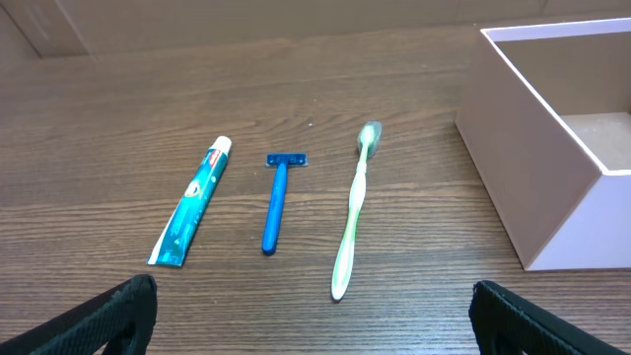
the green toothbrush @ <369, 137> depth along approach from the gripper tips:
24 cm
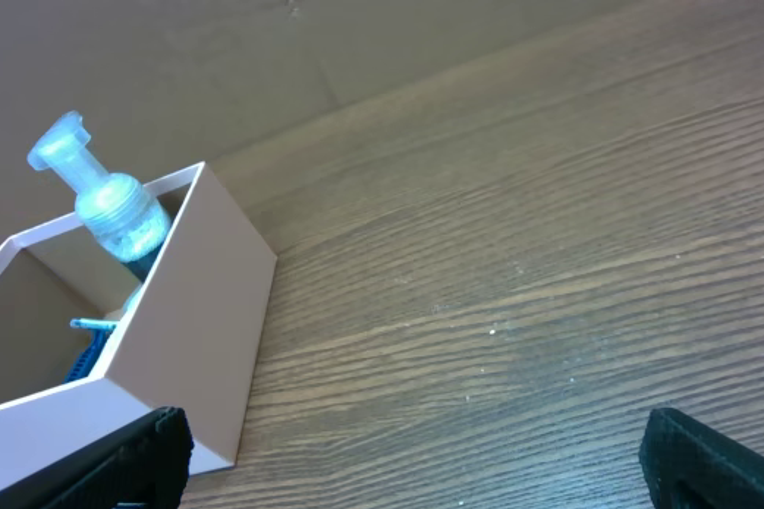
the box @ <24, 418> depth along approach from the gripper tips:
10 cm
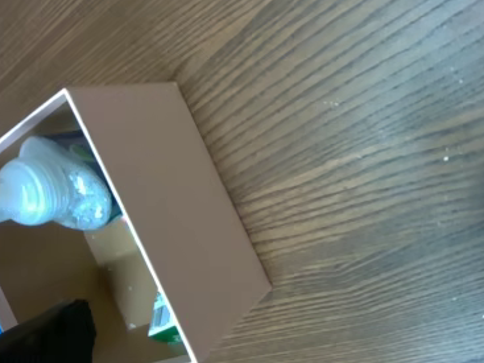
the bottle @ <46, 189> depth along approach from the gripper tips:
15 cm
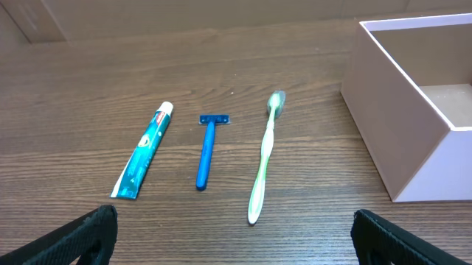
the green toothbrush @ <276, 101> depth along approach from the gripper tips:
24 cm
